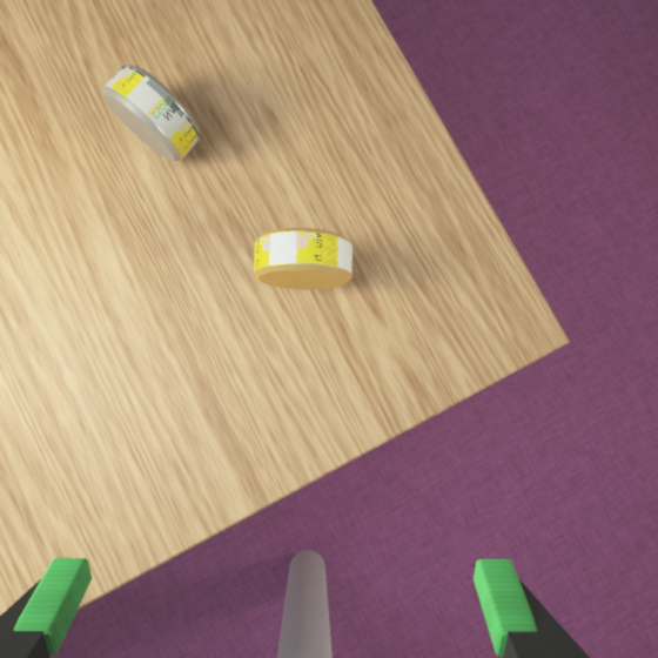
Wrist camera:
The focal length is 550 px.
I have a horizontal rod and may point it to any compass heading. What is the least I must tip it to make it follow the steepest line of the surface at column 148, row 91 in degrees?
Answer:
10 degrees
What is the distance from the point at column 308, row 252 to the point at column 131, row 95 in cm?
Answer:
19.6 cm
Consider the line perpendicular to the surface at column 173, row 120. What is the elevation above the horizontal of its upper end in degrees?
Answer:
40 degrees
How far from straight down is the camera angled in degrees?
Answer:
8 degrees
